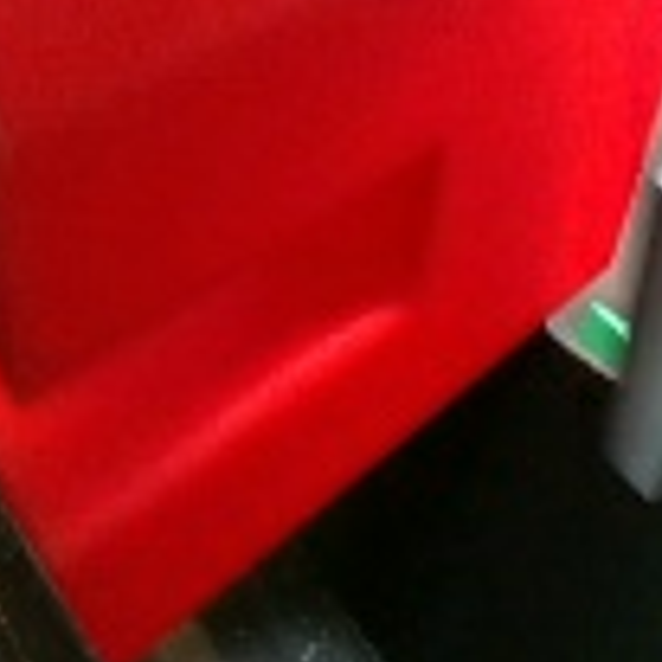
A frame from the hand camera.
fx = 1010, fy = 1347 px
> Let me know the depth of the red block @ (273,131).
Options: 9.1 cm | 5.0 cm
9.1 cm
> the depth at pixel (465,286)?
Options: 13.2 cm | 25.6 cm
13.2 cm
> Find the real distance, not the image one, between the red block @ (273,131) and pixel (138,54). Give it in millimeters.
16 mm.
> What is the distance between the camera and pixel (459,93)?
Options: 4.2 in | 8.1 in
4.2 in
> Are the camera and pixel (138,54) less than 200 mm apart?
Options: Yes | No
Yes
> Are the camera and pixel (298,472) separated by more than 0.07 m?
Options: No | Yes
Yes
